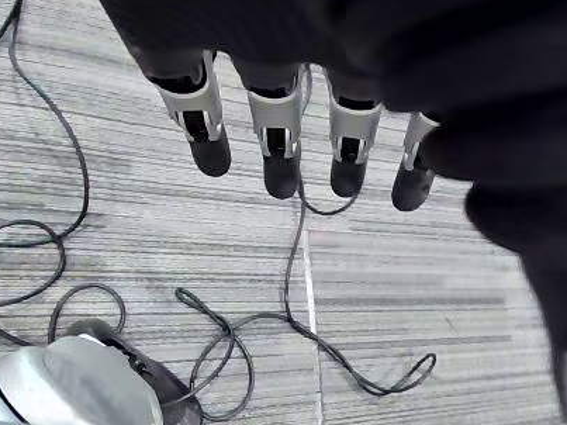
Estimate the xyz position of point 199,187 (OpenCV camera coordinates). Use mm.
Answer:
(-119, -33, 665)

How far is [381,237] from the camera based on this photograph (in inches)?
27.82

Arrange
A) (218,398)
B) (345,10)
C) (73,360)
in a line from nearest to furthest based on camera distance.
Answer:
(345,10)
(73,360)
(218,398)

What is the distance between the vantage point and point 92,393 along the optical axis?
0.316 meters

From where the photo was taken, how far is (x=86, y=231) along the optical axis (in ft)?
1.995

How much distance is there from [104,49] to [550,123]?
722 mm

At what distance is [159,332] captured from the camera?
23.09 inches

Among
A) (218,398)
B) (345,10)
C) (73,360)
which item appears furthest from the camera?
(218,398)

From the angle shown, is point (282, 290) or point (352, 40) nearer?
point (352, 40)

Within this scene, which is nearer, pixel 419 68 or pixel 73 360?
pixel 419 68

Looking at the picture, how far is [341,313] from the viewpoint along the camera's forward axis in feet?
2.138

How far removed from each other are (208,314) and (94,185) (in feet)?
0.742

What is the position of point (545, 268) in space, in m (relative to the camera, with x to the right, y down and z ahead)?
(0.050, 0.010, 0.075)

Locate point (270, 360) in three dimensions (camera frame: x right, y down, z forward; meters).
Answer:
(-0.019, 0.214, 0.605)

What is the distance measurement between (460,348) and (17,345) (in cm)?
62.3

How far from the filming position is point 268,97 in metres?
0.145

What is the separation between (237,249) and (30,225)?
0.250 meters

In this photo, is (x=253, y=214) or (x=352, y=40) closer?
(x=352, y=40)

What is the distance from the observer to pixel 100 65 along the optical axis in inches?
26.92

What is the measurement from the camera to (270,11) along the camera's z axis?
7.9 cm

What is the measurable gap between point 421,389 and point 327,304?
0.208 meters

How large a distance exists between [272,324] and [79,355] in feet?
0.948

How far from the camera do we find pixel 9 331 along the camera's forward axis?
55.2 cm
